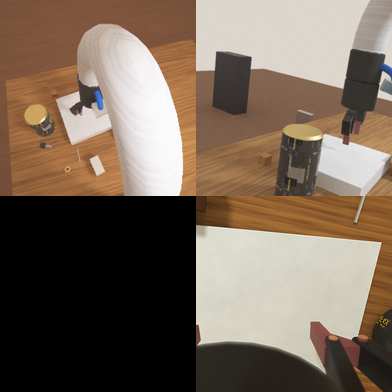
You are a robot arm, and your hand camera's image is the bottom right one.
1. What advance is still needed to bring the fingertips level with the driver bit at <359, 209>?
7 centimeters
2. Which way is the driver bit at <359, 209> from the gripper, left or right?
Right
